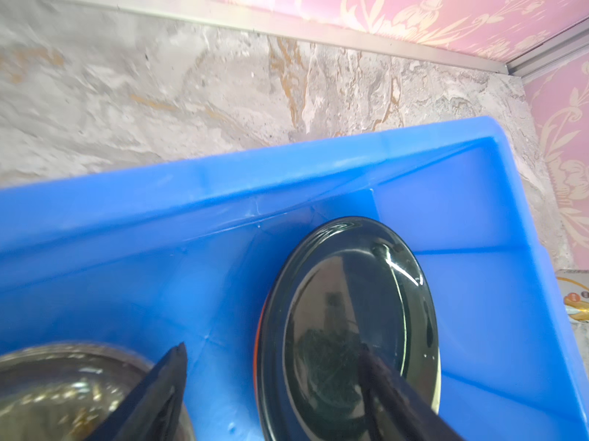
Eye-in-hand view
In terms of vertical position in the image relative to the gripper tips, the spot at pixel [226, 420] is further down.
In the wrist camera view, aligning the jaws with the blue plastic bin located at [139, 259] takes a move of 7 centimetres to the left and 1 centimetre up.
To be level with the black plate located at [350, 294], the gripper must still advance 6 centimetres.
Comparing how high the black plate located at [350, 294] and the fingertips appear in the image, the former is higher.
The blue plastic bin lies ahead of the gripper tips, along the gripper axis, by 5 centimetres.
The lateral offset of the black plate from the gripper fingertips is 5 centimetres to the right.
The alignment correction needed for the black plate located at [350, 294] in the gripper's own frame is 5 centimetres to the right and 3 centimetres down.
